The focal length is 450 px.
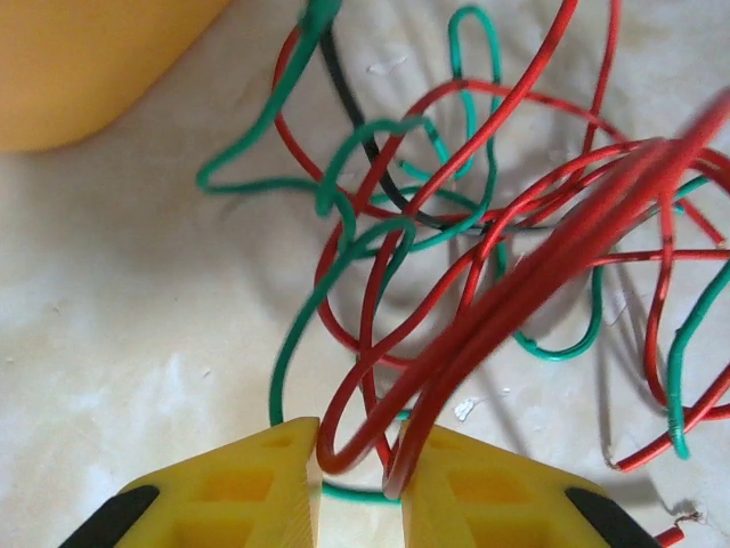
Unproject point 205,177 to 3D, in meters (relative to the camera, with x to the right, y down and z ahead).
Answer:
(-0.047, -0.031, 0.138)

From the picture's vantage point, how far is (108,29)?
0.108 meters

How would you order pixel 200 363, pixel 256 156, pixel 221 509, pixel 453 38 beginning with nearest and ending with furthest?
pixel 221 509 → pixel 200 363 → pixel 256 156 → pixel 453 38

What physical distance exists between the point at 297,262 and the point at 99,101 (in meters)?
0.071

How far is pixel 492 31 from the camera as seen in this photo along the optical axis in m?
0.181

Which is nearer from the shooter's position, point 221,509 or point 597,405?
point 221,509

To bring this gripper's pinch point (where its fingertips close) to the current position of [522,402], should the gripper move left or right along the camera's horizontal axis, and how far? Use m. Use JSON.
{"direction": "right", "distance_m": 0.048}

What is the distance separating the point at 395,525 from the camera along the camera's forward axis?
0.114 metres

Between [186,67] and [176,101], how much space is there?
0.048 feet

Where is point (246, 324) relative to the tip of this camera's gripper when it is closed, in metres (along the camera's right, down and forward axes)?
(-0.032, -0.021, 0.032)

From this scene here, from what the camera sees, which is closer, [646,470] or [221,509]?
[221,509]

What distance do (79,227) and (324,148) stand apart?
0.256 feet

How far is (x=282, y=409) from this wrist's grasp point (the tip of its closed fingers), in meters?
0.033

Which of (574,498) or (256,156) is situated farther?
(256,156)

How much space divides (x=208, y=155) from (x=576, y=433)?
5.52 inches

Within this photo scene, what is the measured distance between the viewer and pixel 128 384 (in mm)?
116

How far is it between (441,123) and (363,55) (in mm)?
40

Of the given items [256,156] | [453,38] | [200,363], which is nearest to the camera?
[200,363]

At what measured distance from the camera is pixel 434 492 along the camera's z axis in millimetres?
64

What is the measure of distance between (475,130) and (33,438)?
16.2 cm

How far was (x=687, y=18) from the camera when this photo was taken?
206 millimetres

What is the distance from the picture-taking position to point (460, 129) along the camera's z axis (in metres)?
0.162

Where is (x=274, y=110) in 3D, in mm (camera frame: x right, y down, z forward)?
(-28, -56, 149)

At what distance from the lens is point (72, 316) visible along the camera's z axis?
0.391 ft

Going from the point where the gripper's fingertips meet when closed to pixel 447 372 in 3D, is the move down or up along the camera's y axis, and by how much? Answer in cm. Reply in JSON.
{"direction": "up", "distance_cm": 2.2}

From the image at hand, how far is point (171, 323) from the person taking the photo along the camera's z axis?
12.3 centimetres

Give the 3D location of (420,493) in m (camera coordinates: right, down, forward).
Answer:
(0.009, 0.032, 0.067)
